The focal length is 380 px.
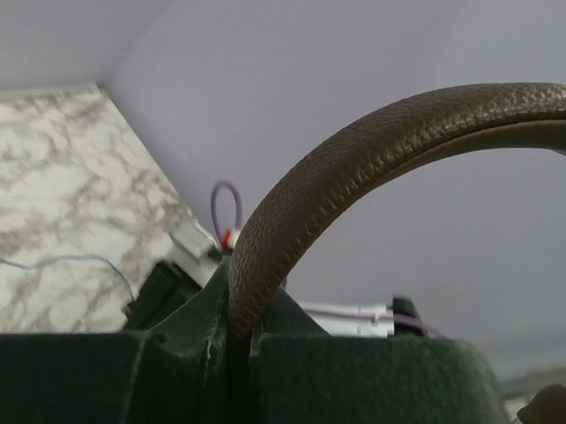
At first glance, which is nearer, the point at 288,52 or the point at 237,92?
the point at 288,52

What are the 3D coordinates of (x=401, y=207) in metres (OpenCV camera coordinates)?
(0.239, -0.010, 0.781)

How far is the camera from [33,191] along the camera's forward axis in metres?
0.614

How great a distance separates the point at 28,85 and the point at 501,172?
88.8 cm

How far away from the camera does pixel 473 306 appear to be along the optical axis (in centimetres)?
80.4

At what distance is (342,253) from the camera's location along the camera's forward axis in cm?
85.8

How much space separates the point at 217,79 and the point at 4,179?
1.448 feet

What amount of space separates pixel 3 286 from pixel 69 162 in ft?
0.889

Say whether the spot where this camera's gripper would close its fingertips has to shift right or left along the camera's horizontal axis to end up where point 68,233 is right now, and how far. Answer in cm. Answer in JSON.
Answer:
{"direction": "left", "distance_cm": 34.9}

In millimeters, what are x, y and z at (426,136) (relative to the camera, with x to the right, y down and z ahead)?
(29, -15, 79)

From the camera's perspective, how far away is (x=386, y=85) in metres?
0.712

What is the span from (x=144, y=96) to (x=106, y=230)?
14.04 inches

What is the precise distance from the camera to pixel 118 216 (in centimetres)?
72.6

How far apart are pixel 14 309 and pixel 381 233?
2.168ft

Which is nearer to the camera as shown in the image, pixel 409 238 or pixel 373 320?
pixel 373 320

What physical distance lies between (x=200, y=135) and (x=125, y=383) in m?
0.876

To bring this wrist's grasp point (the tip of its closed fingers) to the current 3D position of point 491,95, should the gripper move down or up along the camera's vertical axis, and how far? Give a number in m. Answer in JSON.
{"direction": "up", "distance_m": 0.045}

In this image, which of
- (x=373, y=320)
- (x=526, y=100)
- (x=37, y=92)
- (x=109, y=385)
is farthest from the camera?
(x=37, y=92)

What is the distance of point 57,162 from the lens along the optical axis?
2.227 ft

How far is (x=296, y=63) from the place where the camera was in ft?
2.454

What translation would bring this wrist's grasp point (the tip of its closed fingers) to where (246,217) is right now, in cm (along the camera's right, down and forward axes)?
(-7.4, -0.7, 75.2)

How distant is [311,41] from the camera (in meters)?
0.726

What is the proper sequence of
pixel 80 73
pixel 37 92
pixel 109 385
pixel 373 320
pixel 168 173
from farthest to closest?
pixel 168 173 > pixel 80 73 > pixel 37 92 > pixel 373 320 > pixel 109 385

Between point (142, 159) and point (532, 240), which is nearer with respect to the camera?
point (532, 240)

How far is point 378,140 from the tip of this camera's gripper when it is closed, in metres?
0.083

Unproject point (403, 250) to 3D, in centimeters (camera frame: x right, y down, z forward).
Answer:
(25.2, 8.1, 81.1)

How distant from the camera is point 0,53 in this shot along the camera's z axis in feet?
1.899
